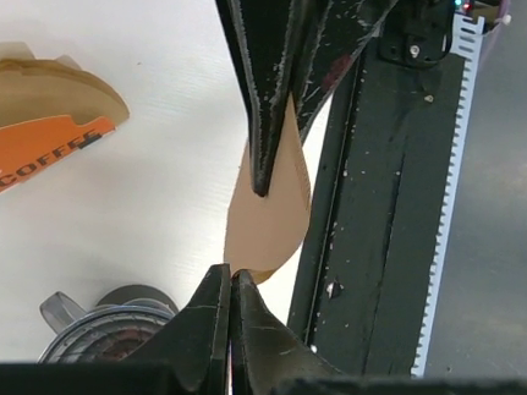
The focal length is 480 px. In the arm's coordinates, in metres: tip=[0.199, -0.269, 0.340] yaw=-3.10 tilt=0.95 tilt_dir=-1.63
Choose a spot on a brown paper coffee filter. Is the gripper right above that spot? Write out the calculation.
Brown paper coffee filter: pixel (268, 220)
Where the gripper would land: (187, 264)
Error right in the image ≈ 0.016 m
Error up in the image ≈ 0.020 m
Image right, in the arm's axes = (cos(yaw), sin(yaw)) = (cos(-3.10), sin(-3.10)) = (-0.999, -0.042)
Image up, in the arm's axes = (-sin(yaw), cos(yaw)) = (0.042, -0.999)
Move = error right × image right + error up × image up = 0.016 × (-0.999, -0.042) + 0.020 × (0.042, -0.999) = (-0.015, -0.021) m
Target = tip + move = (0.199, -0.269) + (-0.015, -0.021) = (0.184, -0.290) m
Distance to move = √((-0.015)² + (-0.021)²) = 0.026 m
Lined up (within 0.02 m)? 0.026 ≥ 0.02, so no
